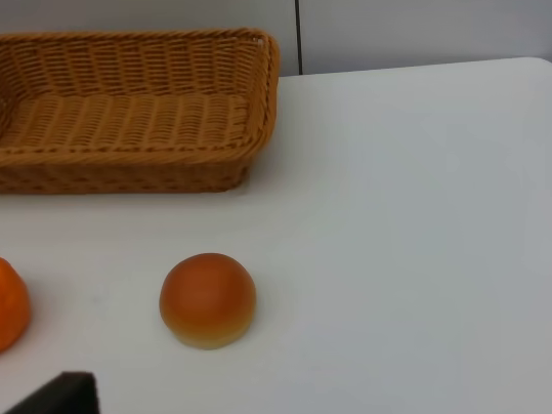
The physical width of the peach at pixel <207, 299> comes out to 2.5 inches.
Relative to the camera, the peach at pixel <207, 299> sits at a depth of 16.2 inches.
